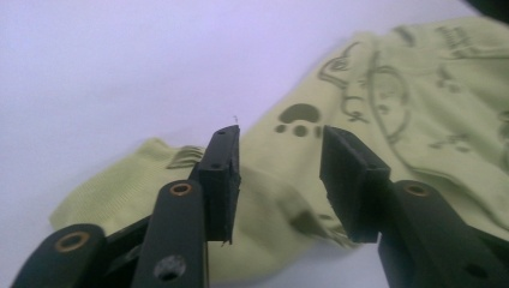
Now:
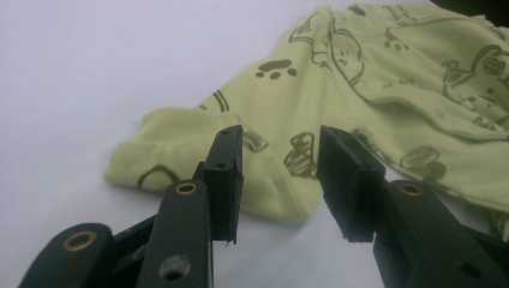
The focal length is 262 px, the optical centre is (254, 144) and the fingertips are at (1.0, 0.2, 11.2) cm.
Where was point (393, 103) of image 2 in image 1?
[439, 173]
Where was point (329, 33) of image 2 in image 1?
[369, 70]
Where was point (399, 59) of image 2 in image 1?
[452, 104]
